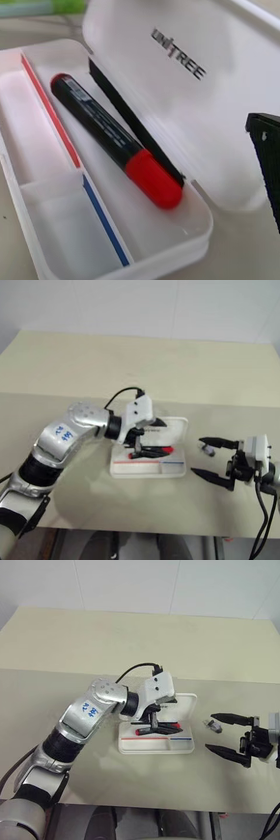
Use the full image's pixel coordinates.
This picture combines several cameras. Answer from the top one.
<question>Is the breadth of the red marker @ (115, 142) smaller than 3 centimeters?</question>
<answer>yes</answer>
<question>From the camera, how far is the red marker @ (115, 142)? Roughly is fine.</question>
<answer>0.22 meters</answer>
